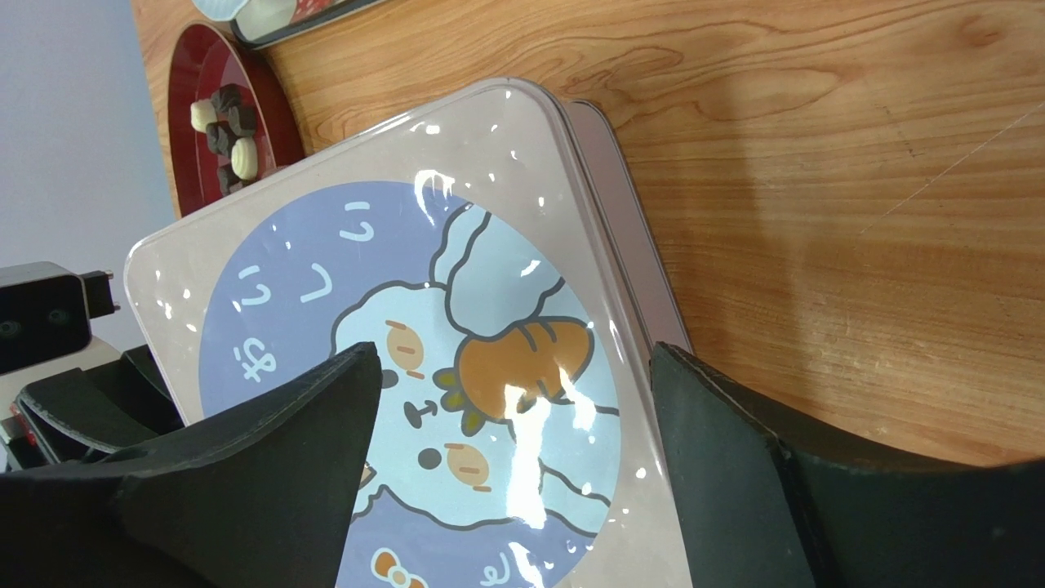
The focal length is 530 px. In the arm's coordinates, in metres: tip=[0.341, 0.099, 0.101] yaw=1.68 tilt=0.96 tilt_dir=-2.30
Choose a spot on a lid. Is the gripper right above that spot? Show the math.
Lid: pixel (415, 243)
Spot straight below the gripper: (541, 342)
Error right in the picture ≈ -0.041 m
Error up in the picture ≈ 0.028 m
Picture right, in the arm's axes = (cos(yaw), sin(yaw)) = (cos(1.68), sin(1.68)) = (-0.109, 0.994)
Picture up, in the arm's axes = (-sin(yaw), cos(yaw)) = (-0.994, -0.109)
Move = error right · picture right + error up · picture up = -0.041 · (-0.109, 0.994) + 0.028 · (-0.994, -0.109) = (-0.023, -0.044) m
New position = tip + move = (0.341, 0.099) + (-0.023, -0.044) = (0.318, 0.055) m
Length of the move = √((-0.023)² + (-0.044)²) = 0.050 m
Lined up (within 0.02 m)? 0.050 ≥ 0.02, so no
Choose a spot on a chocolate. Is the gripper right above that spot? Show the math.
Chocolate: pixel (241, 115)
Spot straight below the gripper: (541, 342)
Error right in the picture ≈ -0.389 m
Error up in the picture ≈ 0.101 m
Picture right, in the arm's axes = (cos(yaw), sin(yaw)) = (cos(1.68), sin(1.68)) = (-0.109, 0.994)
Picture up, in the arm's axes = (-sin(yaw), cos(yaw)) = (-0.994, -0.109)
Move = error right · picture right + error up · picture up = -0.389 · (-0.109, 0.994) + 0.101 · (-0.994, -0.109) = (-0.058, -0.398) m
New position = tip + move = (0.341, 0.099) + (-0.058, -0.398) = (0.283, -0.299) m
Length of the move = √((-0.058)² + (-0.398)²) = 0.402 m
Lined up (within 0.02 m)? 0.402 ≥ 0.02, so no
